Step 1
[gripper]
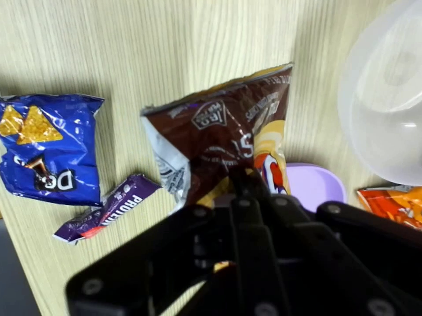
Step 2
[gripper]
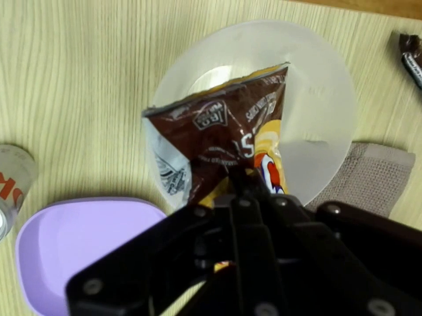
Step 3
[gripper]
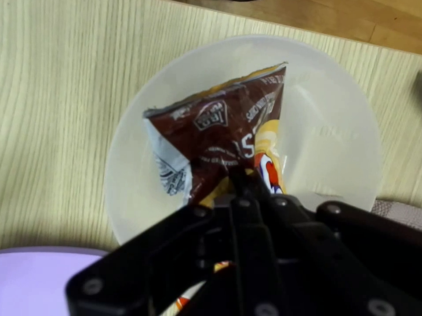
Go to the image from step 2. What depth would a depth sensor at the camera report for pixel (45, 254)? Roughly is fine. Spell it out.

thirty-nine centimetres

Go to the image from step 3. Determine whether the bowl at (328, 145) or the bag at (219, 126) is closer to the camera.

the bag

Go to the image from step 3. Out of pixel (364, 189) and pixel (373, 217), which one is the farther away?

pixel (364, 189)

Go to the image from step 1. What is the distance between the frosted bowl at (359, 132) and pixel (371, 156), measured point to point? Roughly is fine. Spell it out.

three centimetres

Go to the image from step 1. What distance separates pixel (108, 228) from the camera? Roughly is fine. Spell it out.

forty-four centimetres

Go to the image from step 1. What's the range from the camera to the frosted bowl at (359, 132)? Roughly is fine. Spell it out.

thirty-six centimetres

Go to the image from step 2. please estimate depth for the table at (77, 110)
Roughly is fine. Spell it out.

thirty-three centimetres

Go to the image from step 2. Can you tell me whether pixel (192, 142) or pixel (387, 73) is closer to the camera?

pixel (192, 142)

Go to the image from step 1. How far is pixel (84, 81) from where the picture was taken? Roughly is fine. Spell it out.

thirty-four centimetres

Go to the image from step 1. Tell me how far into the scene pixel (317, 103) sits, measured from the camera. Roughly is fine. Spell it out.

thirty-eight centimetres

